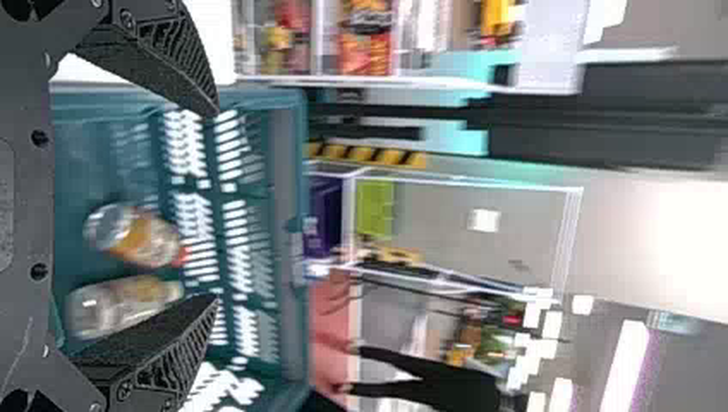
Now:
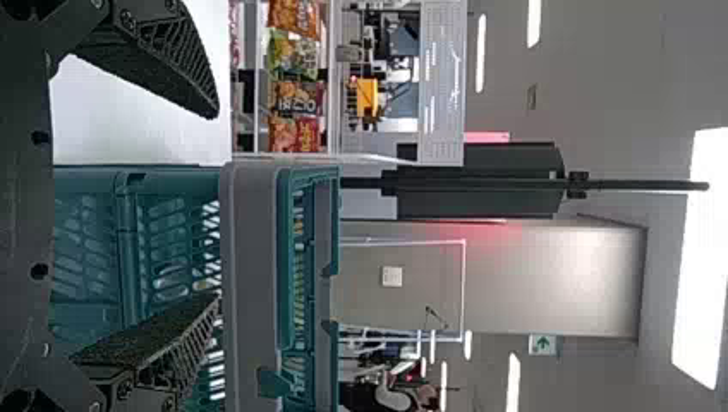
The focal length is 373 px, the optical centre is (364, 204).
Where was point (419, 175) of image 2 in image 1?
[519, 106]
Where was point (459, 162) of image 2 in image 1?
[574, 89]
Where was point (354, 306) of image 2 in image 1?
[435, 247]
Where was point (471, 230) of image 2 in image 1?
[593, 177]
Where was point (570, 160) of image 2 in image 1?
out of view
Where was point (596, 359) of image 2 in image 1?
out of view
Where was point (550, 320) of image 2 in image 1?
[686, 299]
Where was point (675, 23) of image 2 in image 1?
out of view
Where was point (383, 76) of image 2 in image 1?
out of view
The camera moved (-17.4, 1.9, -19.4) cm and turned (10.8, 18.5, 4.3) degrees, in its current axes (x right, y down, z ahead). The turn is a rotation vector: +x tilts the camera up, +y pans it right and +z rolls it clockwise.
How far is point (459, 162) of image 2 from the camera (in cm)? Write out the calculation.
Match in image 1: (574, 89)
Lens distortion: small
Corrected for the turn = (574, 89) rotated by (-10.8, -18.5, -4.3) degrees = (426, 162)
Parallax in x = 426 − 459 = -33 px
Pixels from centre = 426 − 364 = 62 px
Depth = (focal length × move right − pixels from centre × move ahead) ÷ parallax = (373 × (-17.4) − 62 × (-19.4)) ÷ (-33) = (-6490.2 − (-1202.8)) ÷ (-33) = -5287.4 ÷ (-33) = 160.2 cm
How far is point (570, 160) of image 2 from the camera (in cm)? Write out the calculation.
Match in image 1: out of view, so can't triangulate
Estimated depth ≈ 317.2 cm
